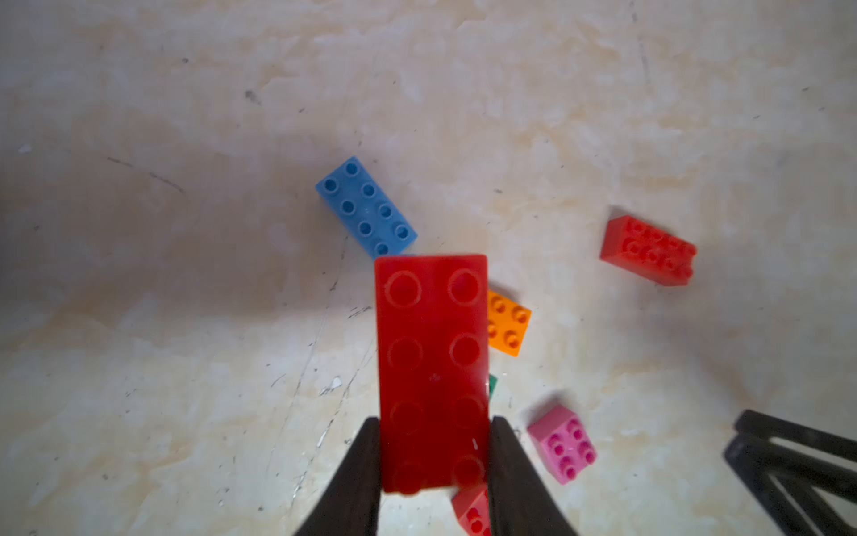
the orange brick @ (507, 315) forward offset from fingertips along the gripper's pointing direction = 10 cm
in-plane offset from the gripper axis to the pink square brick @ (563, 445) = right: 8 cm; down: 10 cm
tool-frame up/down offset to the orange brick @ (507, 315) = down: 3 cm
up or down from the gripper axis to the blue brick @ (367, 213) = up
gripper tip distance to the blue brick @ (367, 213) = 13 cm
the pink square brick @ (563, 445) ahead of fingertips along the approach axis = 6 cm
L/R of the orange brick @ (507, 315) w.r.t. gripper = right
